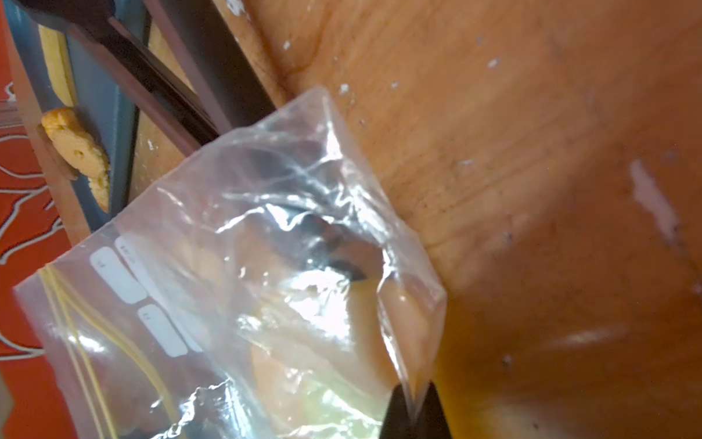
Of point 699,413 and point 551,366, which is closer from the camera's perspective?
point 699,413

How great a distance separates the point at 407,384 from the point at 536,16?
0.078 meters

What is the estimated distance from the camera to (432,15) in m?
0.078

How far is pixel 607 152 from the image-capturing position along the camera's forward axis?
0.059m

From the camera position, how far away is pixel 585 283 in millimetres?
69

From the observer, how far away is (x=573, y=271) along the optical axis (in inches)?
2.75

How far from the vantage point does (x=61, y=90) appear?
0.327 m

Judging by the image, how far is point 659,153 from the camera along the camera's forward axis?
53 mm

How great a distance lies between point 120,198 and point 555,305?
0.324 metres

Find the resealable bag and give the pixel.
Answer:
(263, 324)

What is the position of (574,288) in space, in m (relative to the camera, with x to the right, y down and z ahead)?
(0.043, 0.012, 0.071)

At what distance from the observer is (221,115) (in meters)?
0.113

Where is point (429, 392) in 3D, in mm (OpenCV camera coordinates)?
(19, 36, 91)

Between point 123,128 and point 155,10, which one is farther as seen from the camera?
point 123,128

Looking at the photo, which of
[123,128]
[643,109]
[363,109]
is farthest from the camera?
[123,128]

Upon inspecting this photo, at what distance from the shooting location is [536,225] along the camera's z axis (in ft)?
0.240

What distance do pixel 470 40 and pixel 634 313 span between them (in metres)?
0.056
